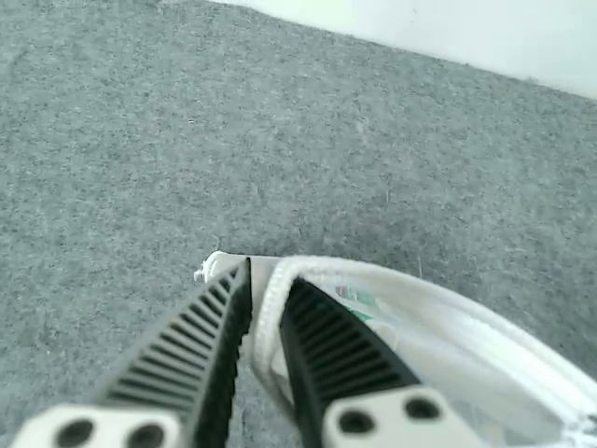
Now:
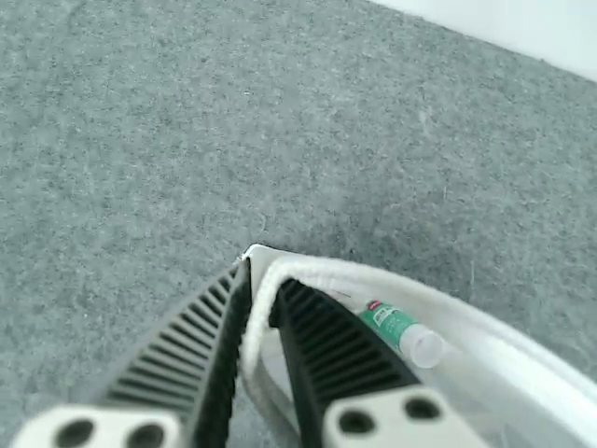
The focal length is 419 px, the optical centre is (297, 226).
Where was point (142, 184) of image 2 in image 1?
[95, 218]
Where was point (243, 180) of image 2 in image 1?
[195, 204]
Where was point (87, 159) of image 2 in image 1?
[38, 200]
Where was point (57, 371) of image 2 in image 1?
[24, 410]
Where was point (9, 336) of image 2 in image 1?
out of view
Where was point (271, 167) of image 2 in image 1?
[221, 189]
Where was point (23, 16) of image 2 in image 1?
out of view
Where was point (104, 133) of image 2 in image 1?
[54, 174]
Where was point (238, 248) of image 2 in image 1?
[195, 270]
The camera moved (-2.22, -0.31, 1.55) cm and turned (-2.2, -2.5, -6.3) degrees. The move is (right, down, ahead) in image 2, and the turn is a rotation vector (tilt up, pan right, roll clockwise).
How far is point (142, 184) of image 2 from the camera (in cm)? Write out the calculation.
Same point in image 1: (95, 218)
Lens distortion: small
With the camera's turn undone = (95, 218) rotated by (2.2, 2.5, 6.3) degrees = (120, 181)
Disparity in x = 120 − 142 = -22 px
Pixels from centre = 120 − 297 = -177 px
Depth = (focal length × move right − pixels from centre × move ahead) ÷ disparity = (419 × (-2.22) − (-177) × 1.55) ÷ (-22) = (-930.18 − (-274.35)) ÷ (-22) = -655.83 ÷ (-22) = 29.8 cm
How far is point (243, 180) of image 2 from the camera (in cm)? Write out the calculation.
Same point in image 1: (195, 204)
Lens distortion: small
With the camera's turn undone = (195, 204) rotated by (2.2, 2.5, 6.3) degrees = (218, 178)
Disparity in x = 218 − 243 = -25 px
Pixels from centre = 218 − 297 = -79 px
Depth = (focal length × move right − pixels from centre × move ahead) ÷ disparity = (419 × (-2.22) − (-79) × 1.55) ÷ (-25) = (-930.18 − (-122.45)) ÷ (-25) = -807.73 ÷ (-25) = 32.3 cm
